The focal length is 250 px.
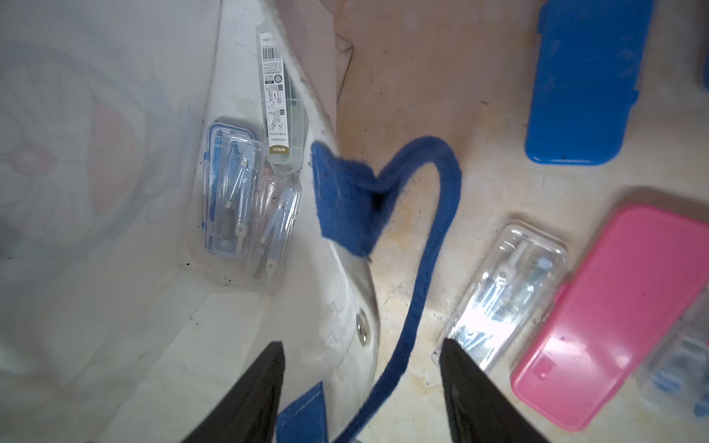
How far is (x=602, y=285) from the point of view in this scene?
0.560ft

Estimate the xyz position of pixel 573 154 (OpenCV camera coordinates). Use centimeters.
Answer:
(14.5, -4.0, 16.4)

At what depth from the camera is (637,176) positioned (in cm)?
15.8

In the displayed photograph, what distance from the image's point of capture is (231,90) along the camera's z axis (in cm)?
25.8

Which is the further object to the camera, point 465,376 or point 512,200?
point 512,200

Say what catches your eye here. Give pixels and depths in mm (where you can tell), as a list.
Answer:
- blue case (586, 77): 157 mm
- barcode-labelled case (277, 100)
- blue handle (432, 246): 231 mm

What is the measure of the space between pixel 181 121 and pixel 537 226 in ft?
1.09

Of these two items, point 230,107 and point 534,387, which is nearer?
point 534,387

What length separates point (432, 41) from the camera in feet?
0.69

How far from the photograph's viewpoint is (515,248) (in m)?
0.20

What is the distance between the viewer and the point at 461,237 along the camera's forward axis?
21.7 cm

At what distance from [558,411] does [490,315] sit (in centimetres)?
7.8

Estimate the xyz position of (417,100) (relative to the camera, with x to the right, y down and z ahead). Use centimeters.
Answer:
(5.7, -9.8, 22.1)

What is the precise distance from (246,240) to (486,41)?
29.6 cm

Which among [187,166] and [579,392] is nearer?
[579,392]

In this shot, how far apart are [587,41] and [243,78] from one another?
0.913ft

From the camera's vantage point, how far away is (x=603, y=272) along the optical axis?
169 mm

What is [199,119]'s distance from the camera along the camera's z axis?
0.27 m
